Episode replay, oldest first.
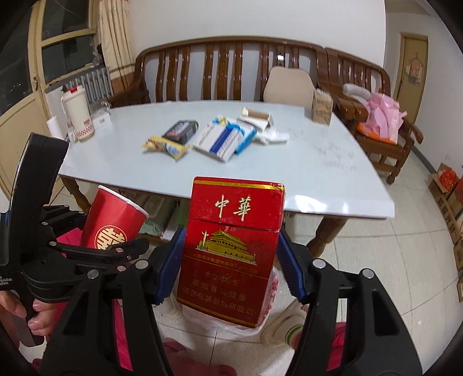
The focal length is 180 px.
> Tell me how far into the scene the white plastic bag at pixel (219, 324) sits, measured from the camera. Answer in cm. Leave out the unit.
33.6
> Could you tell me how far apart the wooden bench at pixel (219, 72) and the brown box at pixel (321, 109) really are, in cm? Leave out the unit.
111.4
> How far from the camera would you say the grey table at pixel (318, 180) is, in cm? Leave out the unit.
27.8
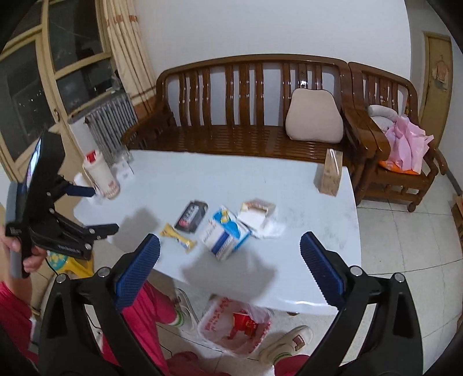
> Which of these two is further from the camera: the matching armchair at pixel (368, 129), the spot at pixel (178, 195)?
matching armchair at pixel (368, 129)
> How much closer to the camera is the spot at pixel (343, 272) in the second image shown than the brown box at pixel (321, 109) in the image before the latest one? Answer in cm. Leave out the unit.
36.3
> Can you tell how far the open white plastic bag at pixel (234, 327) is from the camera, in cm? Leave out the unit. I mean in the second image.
59.3
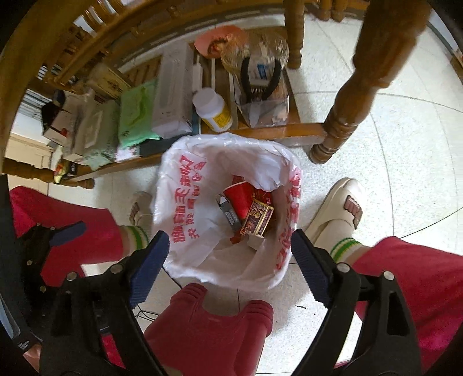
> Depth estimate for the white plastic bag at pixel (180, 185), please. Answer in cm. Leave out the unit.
31.9
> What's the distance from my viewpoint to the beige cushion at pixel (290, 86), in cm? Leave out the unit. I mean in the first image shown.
106.0
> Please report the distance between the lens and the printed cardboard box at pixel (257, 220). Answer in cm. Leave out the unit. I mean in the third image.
36.5
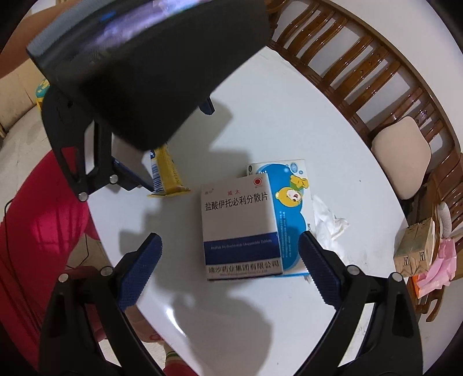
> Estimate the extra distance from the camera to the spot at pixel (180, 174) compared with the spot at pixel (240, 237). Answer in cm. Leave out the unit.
4.2
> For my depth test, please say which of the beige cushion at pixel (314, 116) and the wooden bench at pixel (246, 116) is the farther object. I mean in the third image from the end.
wooden bench
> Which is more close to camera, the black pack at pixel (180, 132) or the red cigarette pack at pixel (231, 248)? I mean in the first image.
red cigarette pack
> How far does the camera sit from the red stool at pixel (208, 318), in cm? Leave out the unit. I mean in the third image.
32.0
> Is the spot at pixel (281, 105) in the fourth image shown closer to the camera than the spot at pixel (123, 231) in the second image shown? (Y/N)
Y
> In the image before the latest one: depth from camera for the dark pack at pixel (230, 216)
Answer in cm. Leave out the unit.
40.5
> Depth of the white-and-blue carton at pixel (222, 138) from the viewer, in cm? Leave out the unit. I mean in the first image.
31.2
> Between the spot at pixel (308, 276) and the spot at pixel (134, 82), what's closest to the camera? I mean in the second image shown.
spot at pixel (308, 276)
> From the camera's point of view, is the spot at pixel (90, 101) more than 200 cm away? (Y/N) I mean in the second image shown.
N
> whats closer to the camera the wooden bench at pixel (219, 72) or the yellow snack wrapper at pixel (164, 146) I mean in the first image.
yellow snack wrapper
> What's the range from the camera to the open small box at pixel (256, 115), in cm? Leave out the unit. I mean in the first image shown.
36.3
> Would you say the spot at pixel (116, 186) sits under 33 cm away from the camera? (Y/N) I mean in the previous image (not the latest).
N
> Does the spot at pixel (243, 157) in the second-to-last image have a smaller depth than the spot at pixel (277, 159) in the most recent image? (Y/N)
N
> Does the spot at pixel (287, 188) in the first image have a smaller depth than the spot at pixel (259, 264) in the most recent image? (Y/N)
N
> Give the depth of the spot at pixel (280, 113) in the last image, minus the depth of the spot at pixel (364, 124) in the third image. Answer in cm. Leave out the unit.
-15.3
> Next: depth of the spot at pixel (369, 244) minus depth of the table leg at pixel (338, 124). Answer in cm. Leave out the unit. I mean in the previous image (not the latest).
13.9
